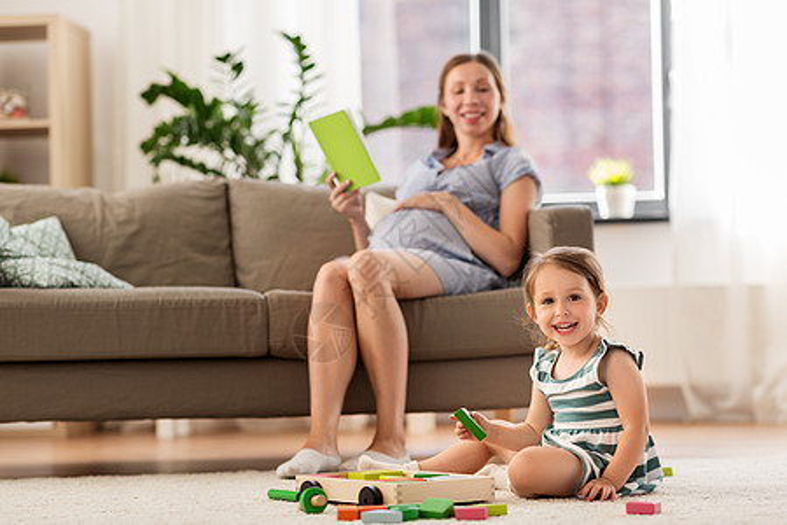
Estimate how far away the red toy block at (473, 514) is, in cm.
368.8
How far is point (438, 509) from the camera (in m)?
3.721
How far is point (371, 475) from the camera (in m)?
3.922
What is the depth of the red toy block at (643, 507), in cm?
370.6
